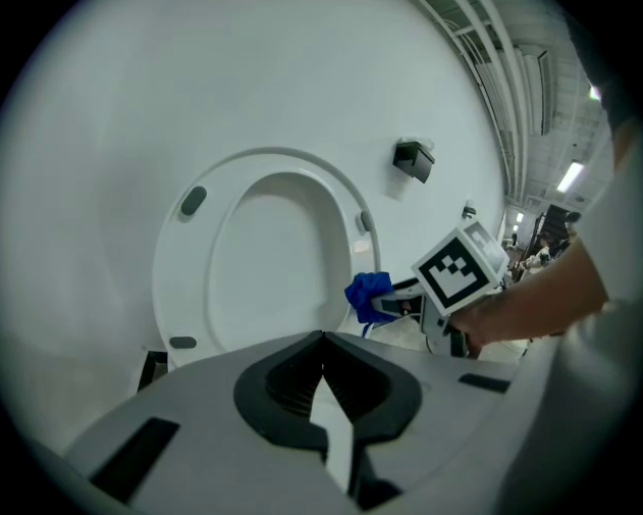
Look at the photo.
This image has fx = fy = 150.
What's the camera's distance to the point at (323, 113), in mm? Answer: The point at (323, 113) sits about 391 mm away.
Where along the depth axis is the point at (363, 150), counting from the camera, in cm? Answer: Around 49.9 cm.
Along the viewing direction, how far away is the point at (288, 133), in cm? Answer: That's 38.1 cm.
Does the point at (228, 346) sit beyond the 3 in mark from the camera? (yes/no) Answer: yes
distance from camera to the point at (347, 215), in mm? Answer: I'd say 263 mm.
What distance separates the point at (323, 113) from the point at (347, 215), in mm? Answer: roughly 417 mm
